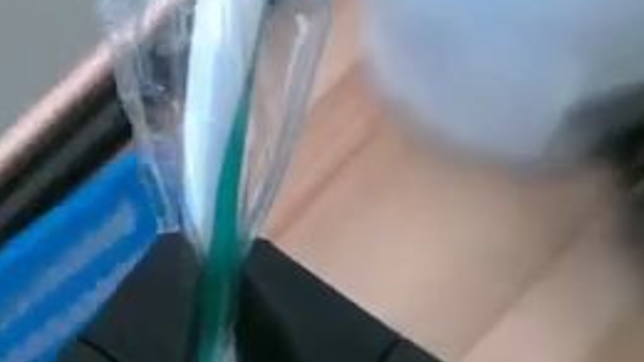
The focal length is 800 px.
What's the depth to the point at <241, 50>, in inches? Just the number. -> 3.9
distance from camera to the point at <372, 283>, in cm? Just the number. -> 26.7
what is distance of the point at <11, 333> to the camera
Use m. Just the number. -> 0.236
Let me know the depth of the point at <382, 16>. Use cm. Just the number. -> 24.7
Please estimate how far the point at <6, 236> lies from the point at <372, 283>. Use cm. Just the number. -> 12.5
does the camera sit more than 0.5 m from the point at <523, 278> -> No
